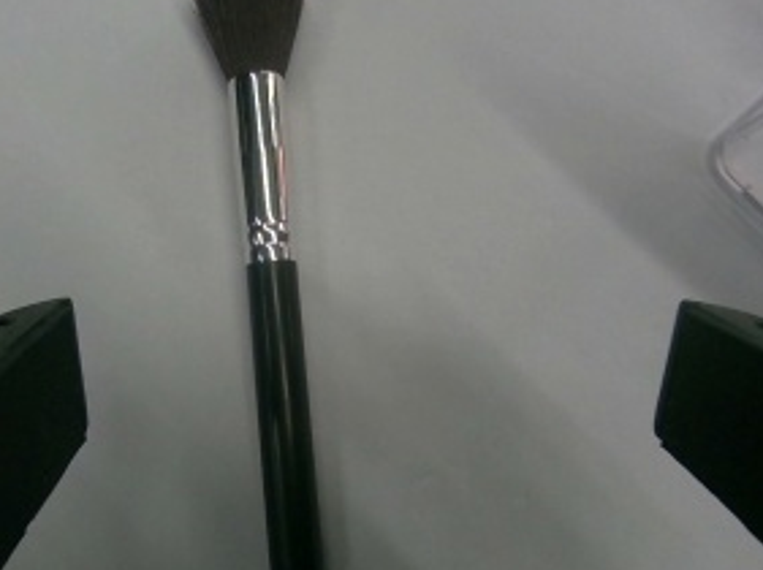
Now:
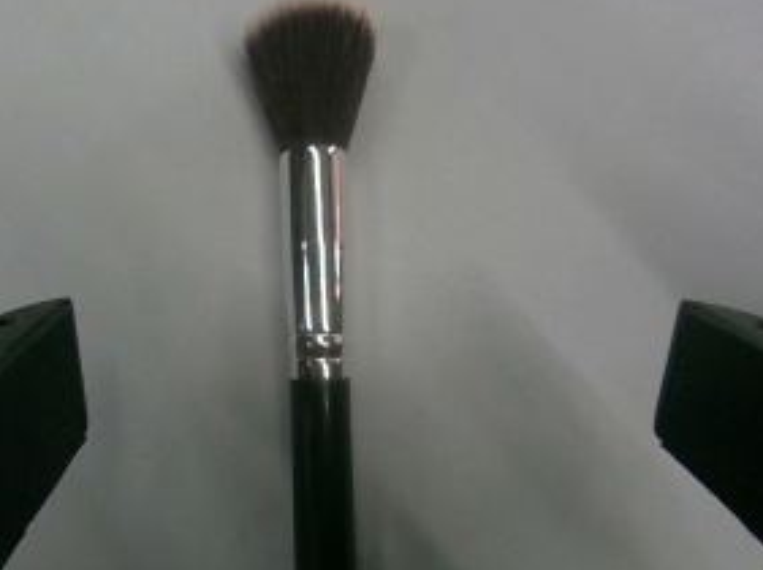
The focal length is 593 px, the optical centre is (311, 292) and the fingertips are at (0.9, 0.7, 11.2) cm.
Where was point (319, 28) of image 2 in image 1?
out of view
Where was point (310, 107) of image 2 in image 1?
[249, 37]
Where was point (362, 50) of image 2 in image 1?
out of view
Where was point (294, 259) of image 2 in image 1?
[242, 166]
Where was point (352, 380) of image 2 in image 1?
[299, 270]
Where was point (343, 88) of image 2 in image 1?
[276, 19]
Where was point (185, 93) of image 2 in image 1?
[147, 44]
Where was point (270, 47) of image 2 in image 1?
out of view
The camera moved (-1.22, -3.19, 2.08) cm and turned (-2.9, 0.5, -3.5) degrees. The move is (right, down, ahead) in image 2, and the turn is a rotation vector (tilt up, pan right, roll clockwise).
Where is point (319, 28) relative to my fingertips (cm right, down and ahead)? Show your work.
In image 1: out of view, so can't triangulate
Estimated depth ≈ 12.0 cm
Right of the camera = (x − centre x) × depth ÷ focal length = (319 − 311) × 12.0 ÷ 593 = 0.2 cm
Down from the camera = (y − centre y) × depth ÷ focal length = (28 − 292) × 12.0 ÷ 593 = -5.3 cm
From the fingertips = (right, down, depth) − fingertips = (0.2, -5.3, 12.0) − (0.9, 0.7, 11.2) = (-0.7, -6.0, 0.8) cm
Between the fingers? no
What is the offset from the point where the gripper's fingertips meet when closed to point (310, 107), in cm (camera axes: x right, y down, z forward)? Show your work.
In image 1: (249, 37)
Lens distortion: small
Without the rotation = (249, 37) rotated by (2.9, -0.5, 3.5) degrees = (259, -3)
Parallax in y = -3 − 107 = -110 px
Pixels from centre = -3 − 292 = -295 px
Depth = (focal length × move down − pixels from centre × move ahead) ÷ parallax = (593 × (-3.19) − (-295) × 2.08) ÷ (-110) = (-1891.67 − (-613.6)) ÷ (-110) = -1278.07 ÷ (-110) = 11.6 cm
Right of the camera = (x − centre x) × depth ÷ focal length = (310 − 311) × 11.6 ÷ 593 = 0.0 cm
Down from the camera = (y − centre y) × depth ÷ focal length = (107 − 292) × 11.6 ÷ 593 = -3.6 cm
From the fingertips = (right, down, depth) − fingertips = (0.0, -3.6, 11.6) − (0.9, 0.7, 11.2) = (-0.9, -4.3, 0.4) cm
Between the fingers? no
